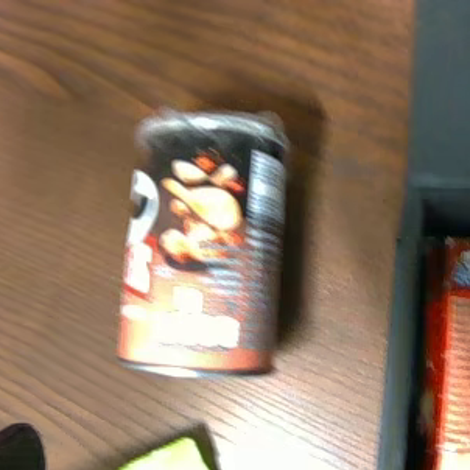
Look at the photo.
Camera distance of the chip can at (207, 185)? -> It's roughly 19 centimeters from the lens.
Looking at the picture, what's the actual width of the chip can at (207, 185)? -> Around 6 centimeters across.
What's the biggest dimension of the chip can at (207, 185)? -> Around 10 centimeters, longest side.
